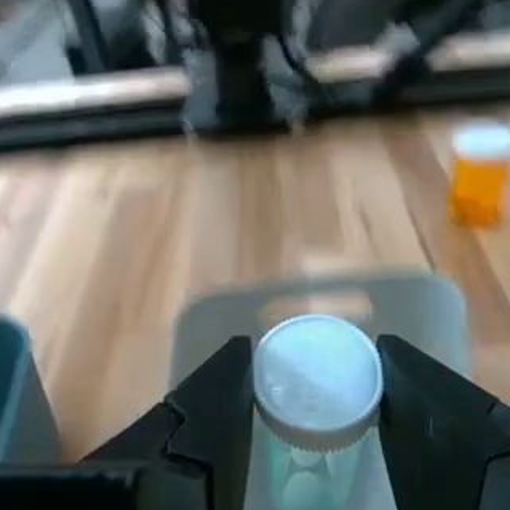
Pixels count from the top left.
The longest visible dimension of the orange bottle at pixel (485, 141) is 0.077 meters.
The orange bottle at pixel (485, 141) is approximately 0.039 meters in width.
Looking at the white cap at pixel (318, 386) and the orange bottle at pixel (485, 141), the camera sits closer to the white cap.
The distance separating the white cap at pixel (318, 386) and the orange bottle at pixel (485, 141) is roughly 0.334 meters.
